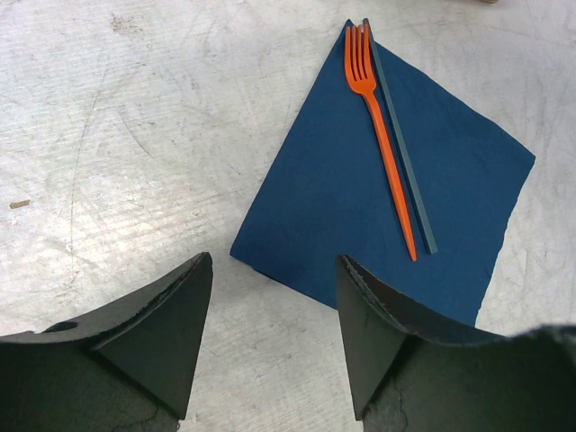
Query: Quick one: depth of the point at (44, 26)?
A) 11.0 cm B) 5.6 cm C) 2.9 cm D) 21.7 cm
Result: D)
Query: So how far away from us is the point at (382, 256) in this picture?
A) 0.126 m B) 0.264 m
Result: B)
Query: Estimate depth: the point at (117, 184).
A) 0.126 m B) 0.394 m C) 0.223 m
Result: C)
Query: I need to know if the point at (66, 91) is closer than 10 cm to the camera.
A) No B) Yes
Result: A)
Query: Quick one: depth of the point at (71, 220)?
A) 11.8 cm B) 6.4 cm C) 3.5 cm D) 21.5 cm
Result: D)
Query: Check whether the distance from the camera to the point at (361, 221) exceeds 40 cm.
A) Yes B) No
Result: B)
